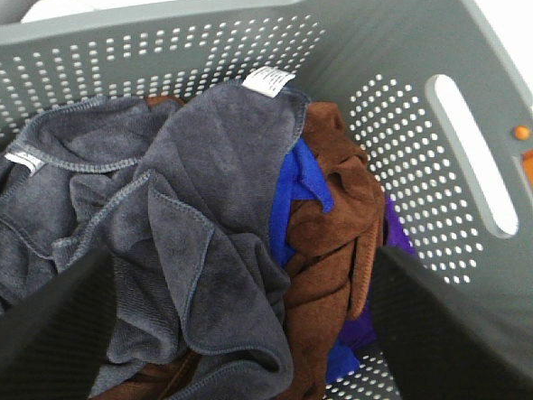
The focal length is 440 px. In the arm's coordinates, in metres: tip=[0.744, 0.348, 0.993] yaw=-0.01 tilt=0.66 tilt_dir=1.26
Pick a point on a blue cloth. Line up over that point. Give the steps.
Blue cloth: pixel (301, 179)
Going straight down, the gripper lands at: (176, 281)
Gap right in the picture ≈ 0.094 m
Gap up in the picture ≈ 0.077 m
Picture right, in the arm's axes = (cos(yaw), sin(yaw)) = (cos(-0.01), sin(-0.01)) = (1.000, -0.010)
Picture up, in the arm's axes = (-sin(yaw), cos(yaw)) = (0.010, 1.000)
Move = gap right * picture right + gap up * picture up = 0.094 * (1.000, -0.010) + 0.077 * (0.010, 1.000) = (0.095, 0.076) m
Goal = tip + move = (0.744, 0.348) + (0.095, 0.076) = (0.839, 0.424) m
Distance to move = sqrt(0.095^2 + 0.076^2) = 0.122 m
Lined up to begin with (within 0.02 m)? 0.122 >= 0.02, so no
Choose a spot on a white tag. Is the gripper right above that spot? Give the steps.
White tag: pixel (266, 79)
Going straight down, the gripper lands at: (176, 281)
Gap right in the picture ≈ 0.061 m
Gap up in the picture ≈ 0.145 m
Picture right, in the arm's axes = (cos(yaw), sin(yaw)) = (cos(-0.01), sin(-0.01)) = (1.000, -0.010)
Picture up, in the arm's axes = (-sin(yaw), cos(yaw)) = (0.010, 1.000)
Move = gap right * picture right + gap up * picture up = 0.061 * (1.000, -0.010) + 0.145 * (0.010, 1.000) = (0.062, 0.144) m
Goal = tip + move = (0.744, 0.348) + (0.062, 0.144) = (0.806, 0.492) m
Distance to move = sqrt(0.062^2 + 0.144^2) = 0.157 m
Lined up (within 0.02 m)? 0.157 >= 0.02, so no
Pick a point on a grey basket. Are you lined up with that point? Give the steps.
Grey basket: pixel (365, 34)
Going straight down, the gripper lands at: (176, 281)
Gap right in the picture ≈ 0.132 m
Gap up in the picture ≈ 0.182 m
Picture right, in the arm's axes = (cos(yaw), sin(yaw)) = (cos(-0.01), sin(-0.01)) = (1.000, -0.010)
Picture up, in the arm's axes = (-sin(yaw), cos(yaw)) = (0.010, 1.000)
Move = gap right * picture right + gap up * picture up = 0.132 * (1.000, -0.010) + 0.182 * (0.010, 1.000) = (0.134, 0.181) m
Goal = tip + move = (0.744, 0.348) + (0.134, 0.181) = (0.878, 0.529) m
Distance to move = sqrt(0.134^2 + 0.181^2) = 0.225 m
Lined up (within 0.02 m)? 0.225 >= 0.02, so no
